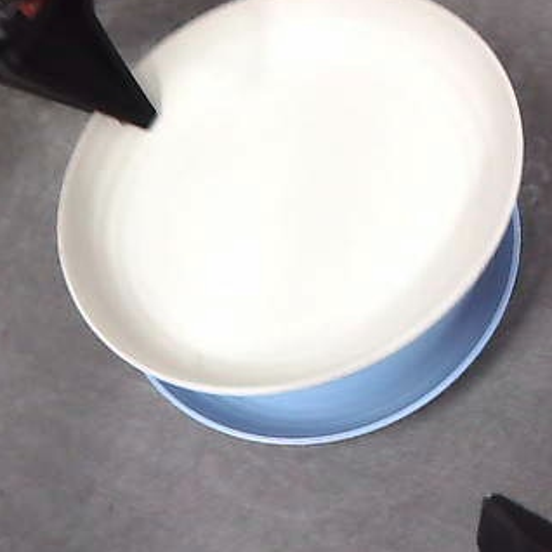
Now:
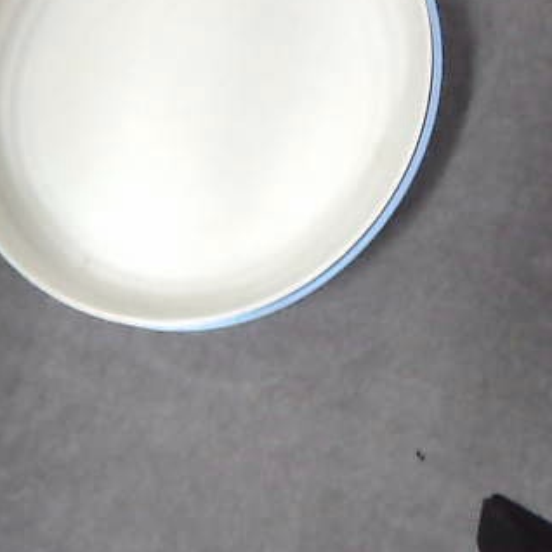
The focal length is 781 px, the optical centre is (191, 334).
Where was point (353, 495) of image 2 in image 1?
out of view
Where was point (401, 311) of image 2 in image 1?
[448, 463]
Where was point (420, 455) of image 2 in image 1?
out of view
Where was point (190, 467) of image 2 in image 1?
out of view
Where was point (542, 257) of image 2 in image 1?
out of view
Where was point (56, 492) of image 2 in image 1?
out of view
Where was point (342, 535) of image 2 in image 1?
out of view
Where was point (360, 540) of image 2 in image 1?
out of view
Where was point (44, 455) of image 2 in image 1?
out of view
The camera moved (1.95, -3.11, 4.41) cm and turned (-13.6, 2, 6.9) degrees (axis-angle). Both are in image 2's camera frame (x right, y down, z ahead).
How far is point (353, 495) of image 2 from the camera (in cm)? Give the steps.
Match in image 1: out of view, so can't triangulate
Estimated depth ≈ 31.4 cm
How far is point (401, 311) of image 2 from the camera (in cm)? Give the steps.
Match in image 1: (448, 463)
Lens distortion: small
Corrected for the turn = (448, 463) rotated by (13.6, -2, -6.9) degrees = (419, 247)
Shift in y = 247 - 311 = -64 px
Pixels from centre = 247 - 334 = -87 px
Depth = (focal length * move down - pixels from centre * move ahead) / shift = (781 * (-3.11) - (-87) * 4.41) / (-64) = (-2428.91 - (-383.67)) / (-64) = -2045.24 / (-64) = 32.0 cm
